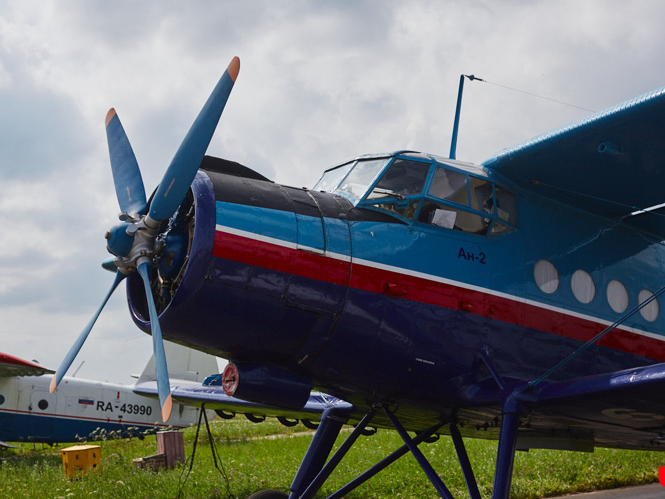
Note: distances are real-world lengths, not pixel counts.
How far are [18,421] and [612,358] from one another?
55.9 feet

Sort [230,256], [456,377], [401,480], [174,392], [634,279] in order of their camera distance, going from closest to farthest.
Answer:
[230,256], [456,377], [634,279], [174,392], [401,480]

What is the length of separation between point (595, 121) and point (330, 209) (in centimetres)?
250

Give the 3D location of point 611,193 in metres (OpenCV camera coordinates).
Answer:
(2.87, -0.58, 6.32)

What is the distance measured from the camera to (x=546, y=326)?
5735 mm

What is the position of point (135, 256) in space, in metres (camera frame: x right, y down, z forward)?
(-1.59, 0.06, 4.85)

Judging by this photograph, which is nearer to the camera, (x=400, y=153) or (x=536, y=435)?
(x=400, y=153)

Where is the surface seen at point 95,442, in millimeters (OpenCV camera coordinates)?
(-7283, 5930, 18506)

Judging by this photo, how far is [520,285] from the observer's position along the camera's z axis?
569 cm

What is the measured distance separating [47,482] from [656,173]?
979 cm

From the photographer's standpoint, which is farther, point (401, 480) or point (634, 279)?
point (401, 480)

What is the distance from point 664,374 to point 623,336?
1.84m

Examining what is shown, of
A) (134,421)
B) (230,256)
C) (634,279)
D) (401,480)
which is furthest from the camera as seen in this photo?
(134,421)

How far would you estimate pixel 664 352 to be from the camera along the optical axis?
6.50 meters

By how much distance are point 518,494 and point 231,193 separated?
7.42 metres

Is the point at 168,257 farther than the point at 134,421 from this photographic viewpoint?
No

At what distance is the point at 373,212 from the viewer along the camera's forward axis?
5251mm

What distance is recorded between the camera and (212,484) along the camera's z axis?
31.5 feet

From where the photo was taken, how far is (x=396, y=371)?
17.1 feet

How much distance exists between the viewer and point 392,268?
5.03m

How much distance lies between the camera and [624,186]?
6.20m

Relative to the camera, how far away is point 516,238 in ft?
19.0

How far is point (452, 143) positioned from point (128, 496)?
666 centimetres
